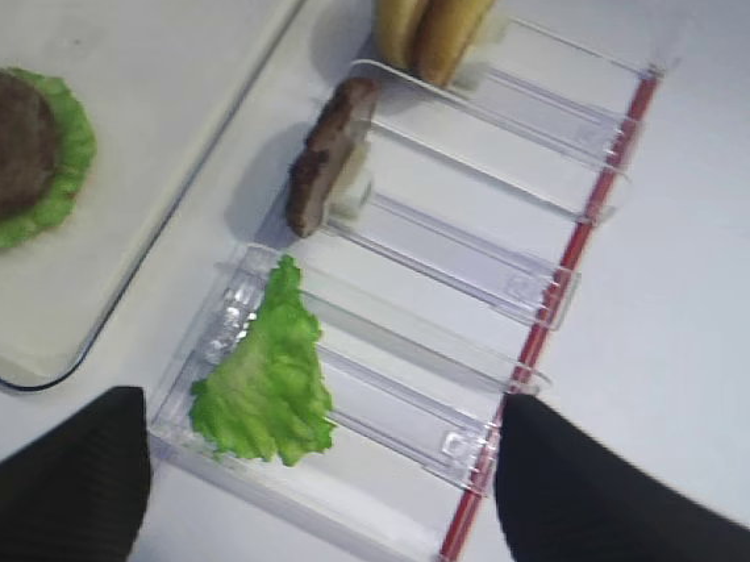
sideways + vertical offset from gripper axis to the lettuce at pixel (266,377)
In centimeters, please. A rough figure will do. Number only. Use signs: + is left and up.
(3, -8)
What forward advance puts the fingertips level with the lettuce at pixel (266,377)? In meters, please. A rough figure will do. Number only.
0.16
